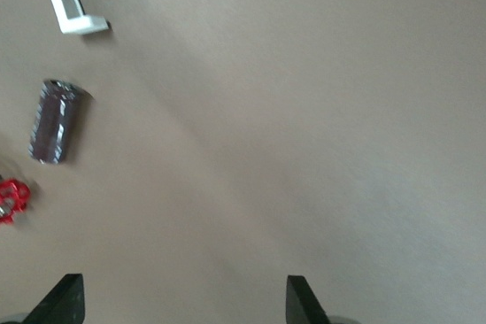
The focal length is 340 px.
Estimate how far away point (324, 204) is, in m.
0.279
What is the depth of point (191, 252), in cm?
30.5
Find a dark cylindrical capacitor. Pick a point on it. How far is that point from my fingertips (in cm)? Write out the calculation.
Where the fingertips would meet: pixel (184, 293), depth ≈ 16.4 cm
Dark cylindrical capacitor: pixel (56, 120), depth ≈ 26.2 cm
Ahead = object depth - fingertip depth = 26.2 - 16.4 = 9.8 cm
Right of the fingertips ≈ -10.5 cm
Down from the fingertips ≈ -9.5 cm
Total distance = √(ahead² + right² + down²) = √(9.8² + (-10.5)² + (-9.5)²) = 17.2 cm
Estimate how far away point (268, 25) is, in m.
0.249
